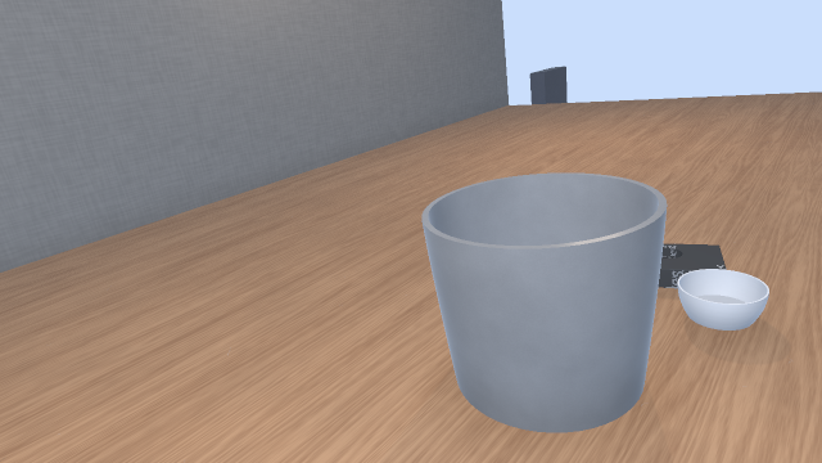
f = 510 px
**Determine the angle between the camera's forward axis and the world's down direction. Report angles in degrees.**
70

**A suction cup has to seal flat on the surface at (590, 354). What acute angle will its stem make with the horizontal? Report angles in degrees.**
5

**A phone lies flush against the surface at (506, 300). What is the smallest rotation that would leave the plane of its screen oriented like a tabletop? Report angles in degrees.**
86

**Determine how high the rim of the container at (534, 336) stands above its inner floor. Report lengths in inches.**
4.3

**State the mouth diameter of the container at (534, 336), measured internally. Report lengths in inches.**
5.2

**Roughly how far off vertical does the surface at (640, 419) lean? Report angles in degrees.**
90

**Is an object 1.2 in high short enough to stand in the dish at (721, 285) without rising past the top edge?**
No

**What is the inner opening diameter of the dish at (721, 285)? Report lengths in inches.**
2.1

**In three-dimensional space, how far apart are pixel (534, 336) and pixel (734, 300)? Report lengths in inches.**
8.5

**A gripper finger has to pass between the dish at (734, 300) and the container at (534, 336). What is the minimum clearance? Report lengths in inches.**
2.0

